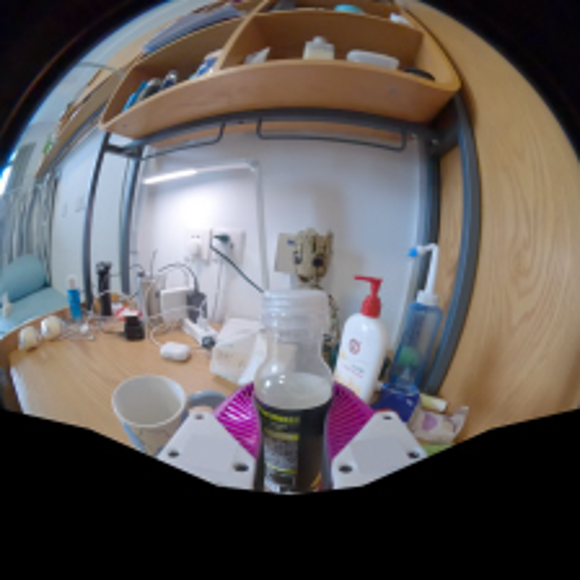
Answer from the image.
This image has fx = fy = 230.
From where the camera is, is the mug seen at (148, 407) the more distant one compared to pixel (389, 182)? No.
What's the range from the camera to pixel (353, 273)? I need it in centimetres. Depth: 51.7 centimetres.
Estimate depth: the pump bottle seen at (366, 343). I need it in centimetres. The pump bottle seen at (366, 343) sits about 28.4 centimetres away.
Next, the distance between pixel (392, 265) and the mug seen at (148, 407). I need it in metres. approx 0.537 metres
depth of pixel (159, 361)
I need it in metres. It's 0.362 metres away.
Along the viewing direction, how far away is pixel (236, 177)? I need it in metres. Maybe 0.517 metres.
